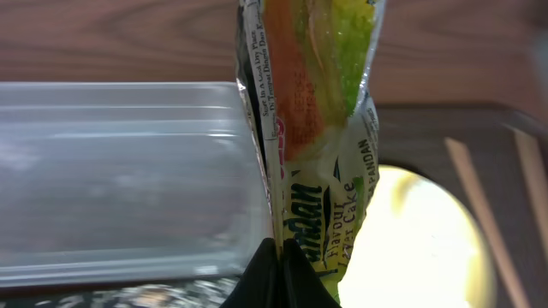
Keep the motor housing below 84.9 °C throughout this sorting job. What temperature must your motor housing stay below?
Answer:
84.9 °C
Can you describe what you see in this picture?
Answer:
A crinkly green-and-orange cake wrapper is at the tips of a black gripper, with a pale plastic tub on the left, a round pale yellow object and thin brown sticks on the right, and a brown wood-grain surface behind.
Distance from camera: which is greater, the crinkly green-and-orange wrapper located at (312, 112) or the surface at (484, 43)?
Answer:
the surface at (484, 43)
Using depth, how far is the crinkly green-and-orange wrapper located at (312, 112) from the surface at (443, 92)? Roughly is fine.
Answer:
roughly 311mm
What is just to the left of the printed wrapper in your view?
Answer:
A pale grey plastic tub
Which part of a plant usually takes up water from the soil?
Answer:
The roots
